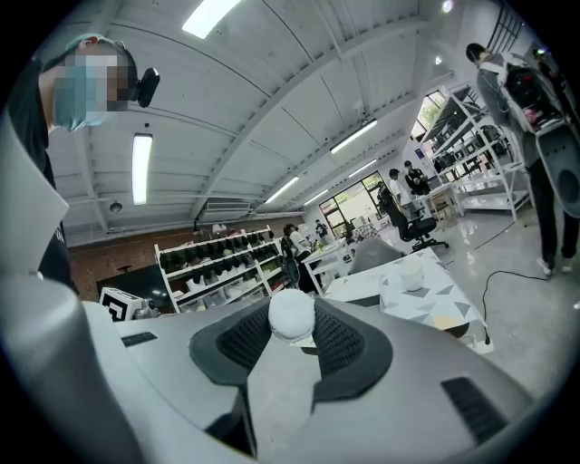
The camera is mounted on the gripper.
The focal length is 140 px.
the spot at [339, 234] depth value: 5.1 metres
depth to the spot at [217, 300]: 2.2 metres
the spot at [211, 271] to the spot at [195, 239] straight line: 0.8 metres
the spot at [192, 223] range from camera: 2.9 metres
